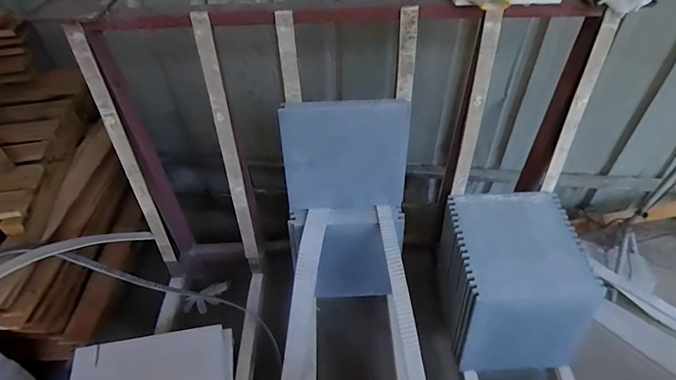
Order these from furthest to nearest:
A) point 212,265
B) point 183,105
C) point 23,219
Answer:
point 212,265, point 183,105, point 23,219

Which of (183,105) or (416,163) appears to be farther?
(416,163)

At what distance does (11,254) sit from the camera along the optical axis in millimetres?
1008

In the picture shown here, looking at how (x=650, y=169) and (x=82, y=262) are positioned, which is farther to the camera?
(x=650, y=169)

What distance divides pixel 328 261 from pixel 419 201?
2.067 ft

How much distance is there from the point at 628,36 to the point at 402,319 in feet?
3.471

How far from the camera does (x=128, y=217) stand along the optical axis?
133.8cm

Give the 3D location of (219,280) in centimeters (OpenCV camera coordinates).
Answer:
(-46.1, 35.3, 158.3)

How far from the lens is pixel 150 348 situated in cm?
115.2

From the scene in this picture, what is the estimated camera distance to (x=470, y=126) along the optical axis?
1.005 m

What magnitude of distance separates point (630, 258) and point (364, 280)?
989 mm

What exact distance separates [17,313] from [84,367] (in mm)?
222

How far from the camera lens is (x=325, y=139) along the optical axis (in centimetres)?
103.0

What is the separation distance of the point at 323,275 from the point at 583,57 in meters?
0.878

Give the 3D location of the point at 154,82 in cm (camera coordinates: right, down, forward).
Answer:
(-53.5, -31.2, 119.3)

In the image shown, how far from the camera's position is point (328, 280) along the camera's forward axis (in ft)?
3.981

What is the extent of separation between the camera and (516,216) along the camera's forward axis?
109.2 centimetres

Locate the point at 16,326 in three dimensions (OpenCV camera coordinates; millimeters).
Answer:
(-819, 347, 1047)

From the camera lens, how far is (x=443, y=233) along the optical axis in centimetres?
135.1

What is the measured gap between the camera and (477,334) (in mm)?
988

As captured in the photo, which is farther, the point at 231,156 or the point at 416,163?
the point at 416,163

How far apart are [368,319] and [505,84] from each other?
34.45 inches

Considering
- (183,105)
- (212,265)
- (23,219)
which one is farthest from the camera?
(212,265)
